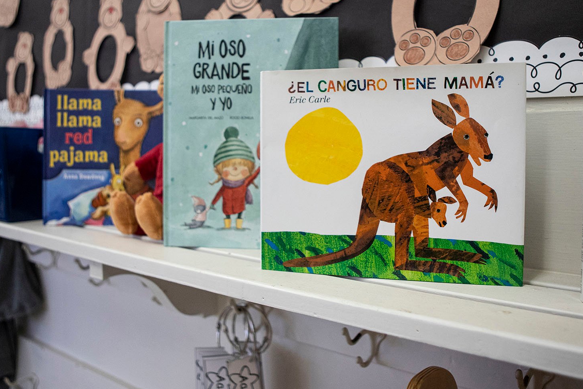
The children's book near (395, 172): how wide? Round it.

about 11 inches

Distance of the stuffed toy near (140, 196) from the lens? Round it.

about 31 inches

